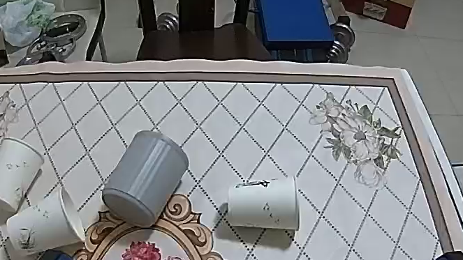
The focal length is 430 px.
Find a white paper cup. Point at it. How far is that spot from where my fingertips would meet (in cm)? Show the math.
Where the fingertips would meet: pixel (256, 251), depth ≈ 12.9 cm
White paper cup: pixel (257, 204), depth ≈ 52.5 cm
Forward = object depth - fingertip depth = 52.5 - 12.9 = 39.6 cm
Right of the fingertips ≈ 0.5 cm
Down from the fingertips ≈ 5.2 cm
Distance = √(forward² + right² + down²) = √(39.6² + 0.5² + 5.2²) = 39.9 cm
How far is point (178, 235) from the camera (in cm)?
54.7
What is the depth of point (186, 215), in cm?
56.7
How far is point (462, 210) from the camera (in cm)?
60.5
